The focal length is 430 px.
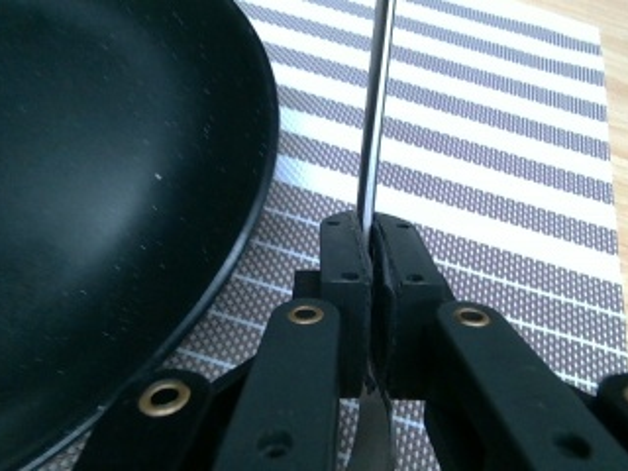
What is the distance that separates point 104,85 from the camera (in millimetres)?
148

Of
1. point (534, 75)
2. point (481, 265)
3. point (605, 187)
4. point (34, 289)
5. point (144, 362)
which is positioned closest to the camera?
point (144, 362)

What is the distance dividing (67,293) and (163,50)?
3.61 inches

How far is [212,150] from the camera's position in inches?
5.18

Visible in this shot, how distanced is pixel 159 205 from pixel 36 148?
4.5cm

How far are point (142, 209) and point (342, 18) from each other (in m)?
0.131

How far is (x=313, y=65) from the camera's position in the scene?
17.7 centimetres

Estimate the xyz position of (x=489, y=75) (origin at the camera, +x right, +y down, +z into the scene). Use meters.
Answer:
(0.078, -0.071, 0.186)

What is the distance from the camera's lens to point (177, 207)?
0.124 m

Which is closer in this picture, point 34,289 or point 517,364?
point 517,364

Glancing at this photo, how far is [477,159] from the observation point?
161mm

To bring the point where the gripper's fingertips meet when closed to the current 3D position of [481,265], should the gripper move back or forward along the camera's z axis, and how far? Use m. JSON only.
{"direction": "forward", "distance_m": 0.027}

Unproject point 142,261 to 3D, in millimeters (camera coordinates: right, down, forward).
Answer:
(-46, 7, 116)

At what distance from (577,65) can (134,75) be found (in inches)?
7.66

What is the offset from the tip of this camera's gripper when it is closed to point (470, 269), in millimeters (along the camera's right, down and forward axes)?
(38, 3, 25)

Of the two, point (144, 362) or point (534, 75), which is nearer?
point (144, 362)

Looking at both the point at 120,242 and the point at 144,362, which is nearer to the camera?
the point at 144,362

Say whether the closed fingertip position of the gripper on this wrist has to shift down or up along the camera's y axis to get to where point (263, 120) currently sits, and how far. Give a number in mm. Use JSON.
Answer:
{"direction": "up", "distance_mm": 42}

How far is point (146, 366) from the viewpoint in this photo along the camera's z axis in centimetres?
8.8

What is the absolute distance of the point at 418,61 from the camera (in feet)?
0.608

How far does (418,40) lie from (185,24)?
10.3 centimetres

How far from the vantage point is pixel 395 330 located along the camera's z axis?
0.079m

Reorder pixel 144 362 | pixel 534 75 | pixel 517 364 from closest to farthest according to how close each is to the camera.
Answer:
1. pixel 517 364
2. pixel 144 362
3. pixel 534 75

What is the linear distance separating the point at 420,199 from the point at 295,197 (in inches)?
1.74

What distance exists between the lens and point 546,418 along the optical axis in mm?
50

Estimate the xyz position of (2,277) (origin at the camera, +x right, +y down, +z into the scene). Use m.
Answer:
(-0.081, 0.011, 0.113)

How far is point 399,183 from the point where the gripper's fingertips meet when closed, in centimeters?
5.1
